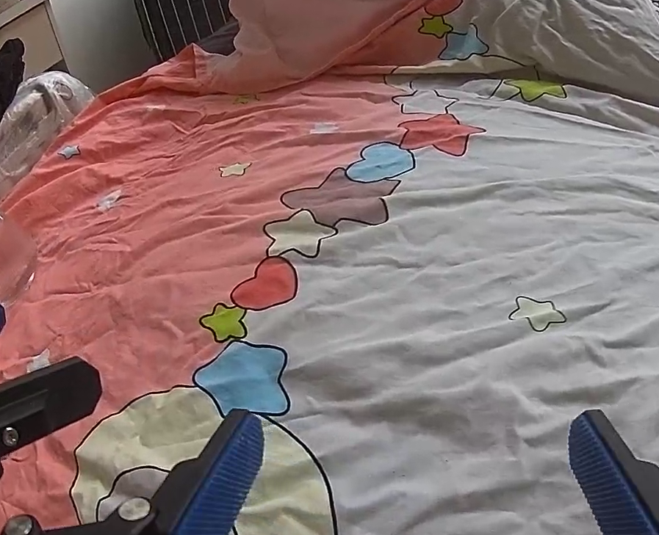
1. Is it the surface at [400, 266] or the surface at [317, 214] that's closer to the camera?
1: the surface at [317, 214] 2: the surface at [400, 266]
2
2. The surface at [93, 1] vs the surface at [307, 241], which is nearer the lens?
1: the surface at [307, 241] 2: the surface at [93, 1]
1
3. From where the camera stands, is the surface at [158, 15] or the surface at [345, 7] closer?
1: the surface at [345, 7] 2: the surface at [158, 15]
1
